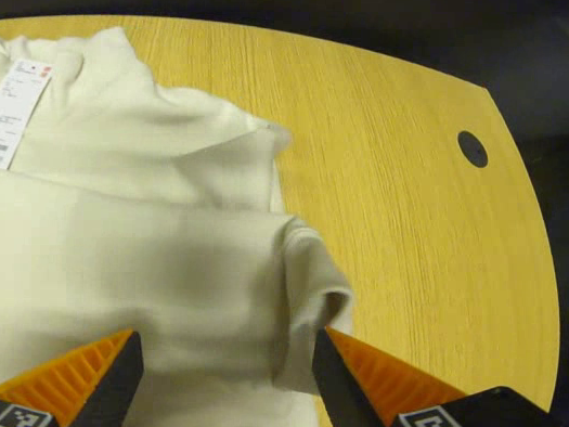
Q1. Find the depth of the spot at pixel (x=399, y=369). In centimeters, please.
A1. 11.3

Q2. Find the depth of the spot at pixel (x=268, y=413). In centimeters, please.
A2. 18.6

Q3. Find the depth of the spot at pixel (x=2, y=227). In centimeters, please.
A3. 16.8

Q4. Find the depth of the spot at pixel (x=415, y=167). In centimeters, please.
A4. 31.4

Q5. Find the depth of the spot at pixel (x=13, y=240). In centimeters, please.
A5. 17.0

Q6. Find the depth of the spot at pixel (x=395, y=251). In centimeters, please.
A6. 27.0

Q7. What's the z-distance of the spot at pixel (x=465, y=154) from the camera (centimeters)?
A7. 35.4

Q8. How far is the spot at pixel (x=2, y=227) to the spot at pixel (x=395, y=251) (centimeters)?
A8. 28.8

